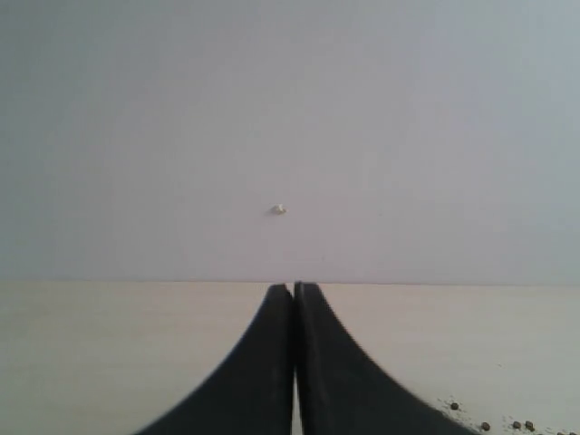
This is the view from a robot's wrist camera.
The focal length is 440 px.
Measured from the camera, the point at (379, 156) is 27.4 in away.
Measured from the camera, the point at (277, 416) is 2.5 in away.
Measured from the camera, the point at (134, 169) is 24.9 in away.
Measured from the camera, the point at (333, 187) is 27.5 in away.
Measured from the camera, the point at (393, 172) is 27.9 in away.
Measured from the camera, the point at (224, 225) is 26.9 in away.
